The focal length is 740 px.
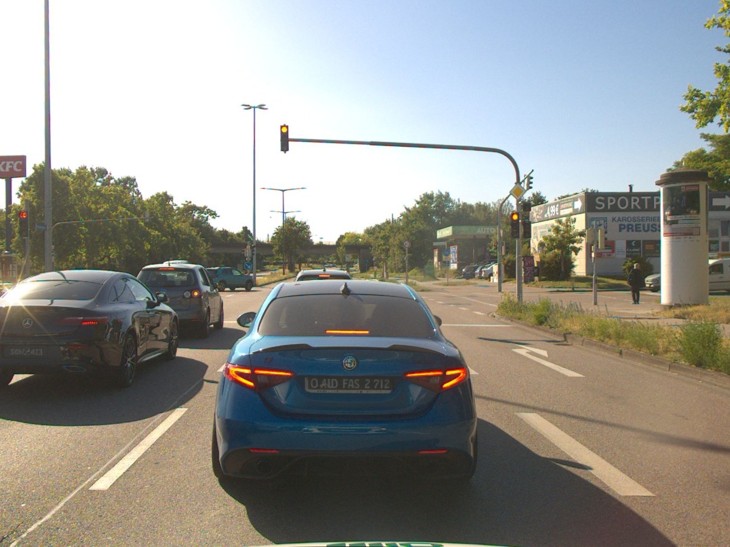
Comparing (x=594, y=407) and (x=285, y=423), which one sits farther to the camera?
(x=594, y=407)

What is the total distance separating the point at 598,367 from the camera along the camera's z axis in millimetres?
12189

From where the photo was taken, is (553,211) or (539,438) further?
(553,211)

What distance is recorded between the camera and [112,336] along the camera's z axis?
873 centimetres

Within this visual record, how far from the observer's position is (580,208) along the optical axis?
187ft

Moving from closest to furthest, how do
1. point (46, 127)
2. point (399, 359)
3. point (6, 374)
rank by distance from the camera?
point (399, 359)
point (6, 374)
point (46, 127)

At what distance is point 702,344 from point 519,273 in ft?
173

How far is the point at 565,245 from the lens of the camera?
173 feet

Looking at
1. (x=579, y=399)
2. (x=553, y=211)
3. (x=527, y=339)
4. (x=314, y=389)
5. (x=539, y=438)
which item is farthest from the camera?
(x=553, y=211)

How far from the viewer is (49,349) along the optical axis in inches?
331

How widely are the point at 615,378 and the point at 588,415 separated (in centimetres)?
315

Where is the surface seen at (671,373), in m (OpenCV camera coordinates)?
(4.80, 1.49, 11.67)

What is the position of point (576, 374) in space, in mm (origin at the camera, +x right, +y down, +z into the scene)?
(3224, 1470, 11357)

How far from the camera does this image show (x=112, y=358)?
8.71 metres

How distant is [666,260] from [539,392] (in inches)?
612

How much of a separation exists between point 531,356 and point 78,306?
826 cm

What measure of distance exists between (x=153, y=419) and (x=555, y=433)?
3995 millimetres

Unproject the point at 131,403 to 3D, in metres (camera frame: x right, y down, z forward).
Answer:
(-2.66, 1.42, 8.34)

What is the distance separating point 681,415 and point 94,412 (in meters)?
6.35

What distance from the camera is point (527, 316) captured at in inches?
847

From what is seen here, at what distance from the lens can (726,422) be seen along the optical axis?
25.6 feet

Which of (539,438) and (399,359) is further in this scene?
(539,438)

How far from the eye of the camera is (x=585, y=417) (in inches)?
310
